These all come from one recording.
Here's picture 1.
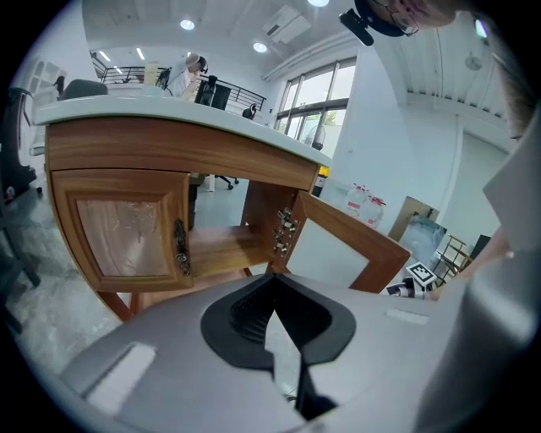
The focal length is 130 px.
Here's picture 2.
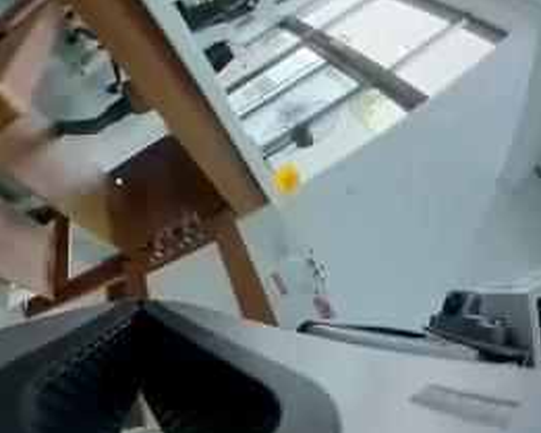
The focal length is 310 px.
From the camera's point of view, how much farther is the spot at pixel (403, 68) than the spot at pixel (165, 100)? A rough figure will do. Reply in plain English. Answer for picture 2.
Close to 3.71 metres.

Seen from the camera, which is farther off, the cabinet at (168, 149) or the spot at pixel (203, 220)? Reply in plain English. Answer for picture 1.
The spot at pixel (203, 220), it's more distant.

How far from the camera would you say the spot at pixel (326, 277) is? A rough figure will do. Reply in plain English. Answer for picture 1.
Maybe 0.25 metres.

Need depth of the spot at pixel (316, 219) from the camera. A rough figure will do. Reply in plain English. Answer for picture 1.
0.28 metres or so.

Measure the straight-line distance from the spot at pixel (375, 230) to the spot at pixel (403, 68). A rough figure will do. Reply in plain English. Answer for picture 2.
2.45 metres or so.

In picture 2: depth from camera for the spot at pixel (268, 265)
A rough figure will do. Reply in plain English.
Somewhere near 2.33 metres.

